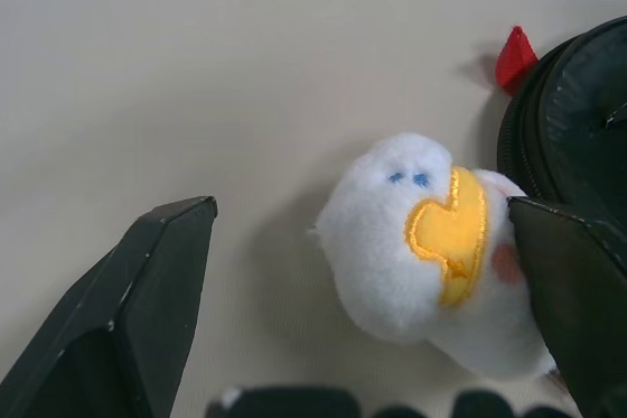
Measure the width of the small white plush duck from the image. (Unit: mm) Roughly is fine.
42 millimetres
